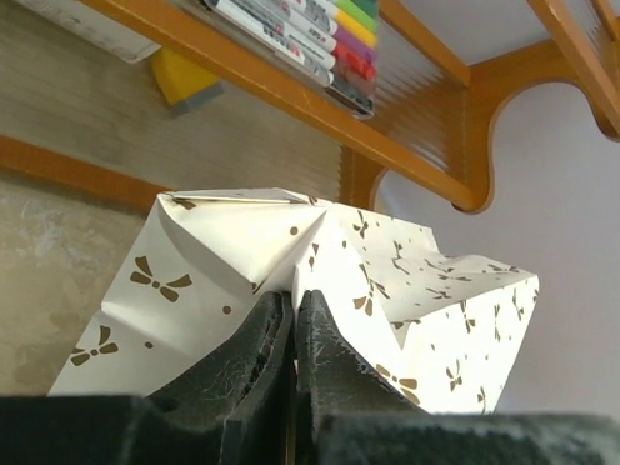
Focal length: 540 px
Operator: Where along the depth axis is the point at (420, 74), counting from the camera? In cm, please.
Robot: 46.3 cm.
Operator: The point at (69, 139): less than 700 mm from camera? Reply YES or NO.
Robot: YES.
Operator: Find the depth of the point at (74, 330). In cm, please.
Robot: 36.3 cm.
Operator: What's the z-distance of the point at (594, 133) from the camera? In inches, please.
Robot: 19.8 in.
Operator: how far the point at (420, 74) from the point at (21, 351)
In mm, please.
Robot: 369 mm.
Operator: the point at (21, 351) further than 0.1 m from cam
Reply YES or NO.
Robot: YES.
